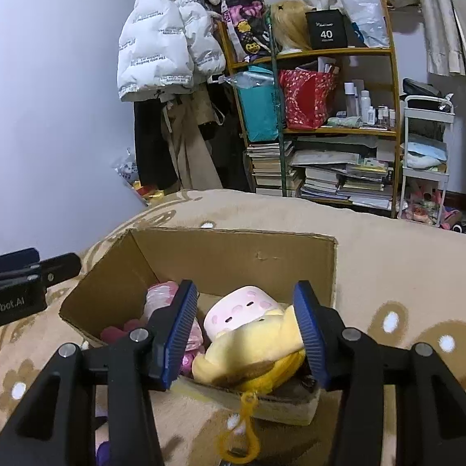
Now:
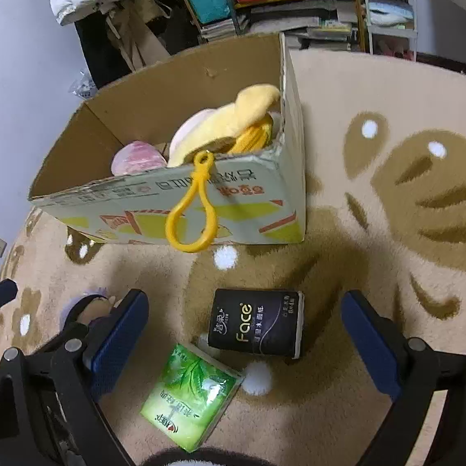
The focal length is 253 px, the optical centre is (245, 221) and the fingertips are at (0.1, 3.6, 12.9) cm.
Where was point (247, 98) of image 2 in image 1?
[291, 327]
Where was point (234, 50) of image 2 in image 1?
[287, 243]
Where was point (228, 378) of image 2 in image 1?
out of view
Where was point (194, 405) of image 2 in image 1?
out of view
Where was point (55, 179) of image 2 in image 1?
[86, 302]
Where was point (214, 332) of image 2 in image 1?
out of view
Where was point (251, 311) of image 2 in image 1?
out of view
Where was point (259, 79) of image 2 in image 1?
[305, 276]
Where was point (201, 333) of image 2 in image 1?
out of view
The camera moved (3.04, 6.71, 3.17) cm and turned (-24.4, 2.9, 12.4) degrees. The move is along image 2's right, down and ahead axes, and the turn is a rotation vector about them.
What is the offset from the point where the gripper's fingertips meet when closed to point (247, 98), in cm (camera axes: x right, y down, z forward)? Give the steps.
Match in image 1: (291, 327)
Lens distortion: too large to triangulate
Depth ≈ 14.3 cm
Right of the camera ≈ 0.1 cm
Down from the camera ≈ -7.6 cm
From the fingertips = (right, down, depth) - fingertips = (0.1, -7.6, 14.3) - (0.1, 3.6, 12.9) = (0.0, -11.2, 1.4) cm
Would closing now pinch that exact spot? no
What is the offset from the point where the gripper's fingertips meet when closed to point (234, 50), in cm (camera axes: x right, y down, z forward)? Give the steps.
Match in image 1: (287, 243)
Lens distortion: too large to triangulate
Depth ≈ 18.5 cm
Right of the camera ≈ -0.9 cm
Down from the camera ≈ -15.1 cm
From the fingertips = (right, down, depth) - fingertips = (-0.9, -15.1, 18.5) - (0.1, 3.6, 12.9) = (-1.0, -18.7, 5.6) cm
Would closing now pinch that exact spot? no
